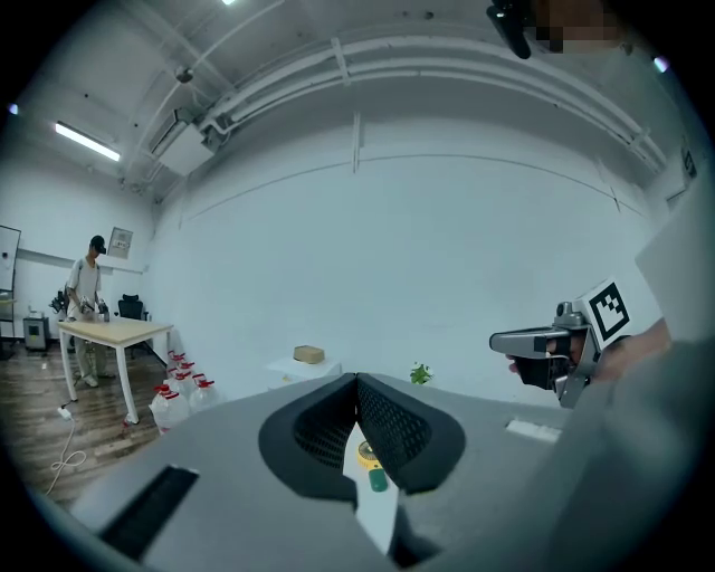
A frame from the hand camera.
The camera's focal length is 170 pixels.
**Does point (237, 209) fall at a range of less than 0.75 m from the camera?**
no

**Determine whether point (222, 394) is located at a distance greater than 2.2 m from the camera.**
no

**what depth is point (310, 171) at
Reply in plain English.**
Somewhere near 1.151 m.

